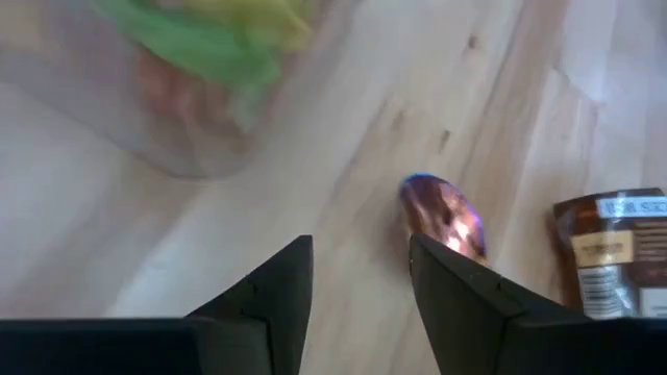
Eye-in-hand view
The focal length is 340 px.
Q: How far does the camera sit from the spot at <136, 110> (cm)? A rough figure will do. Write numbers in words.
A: Thirteen centimetres.
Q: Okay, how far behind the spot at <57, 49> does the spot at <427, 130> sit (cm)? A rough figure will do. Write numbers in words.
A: Five centimetres.
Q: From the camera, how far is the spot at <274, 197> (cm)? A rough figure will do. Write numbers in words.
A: Fourteen centimetres.
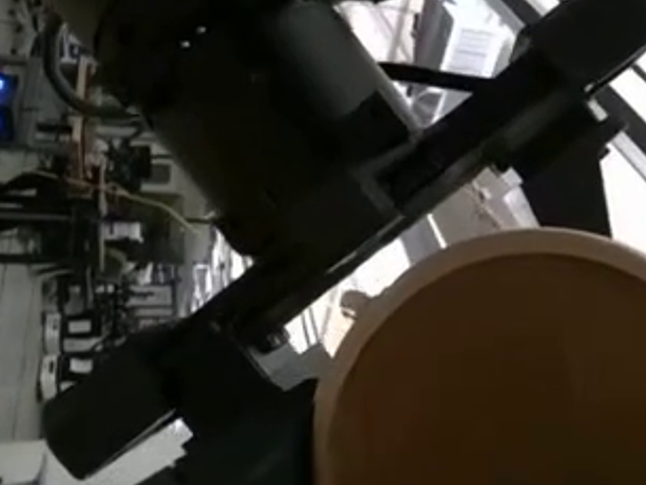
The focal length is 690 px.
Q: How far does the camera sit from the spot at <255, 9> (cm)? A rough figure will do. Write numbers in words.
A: Seventeen centimetres.
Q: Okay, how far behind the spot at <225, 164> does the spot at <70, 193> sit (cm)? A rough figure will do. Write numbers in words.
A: Four hundred eighty-one centimetres.
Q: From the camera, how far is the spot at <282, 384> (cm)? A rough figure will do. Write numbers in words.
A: Seventeen centimetres.
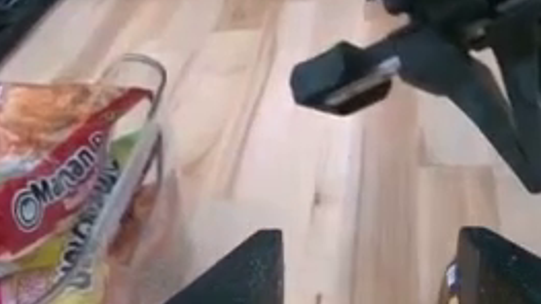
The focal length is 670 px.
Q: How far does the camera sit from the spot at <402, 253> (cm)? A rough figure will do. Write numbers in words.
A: Thirty-five centimetres.
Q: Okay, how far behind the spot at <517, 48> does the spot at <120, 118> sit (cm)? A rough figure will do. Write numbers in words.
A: Five centimetres.
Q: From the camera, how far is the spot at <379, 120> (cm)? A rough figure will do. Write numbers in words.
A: Forty-five centimetres.
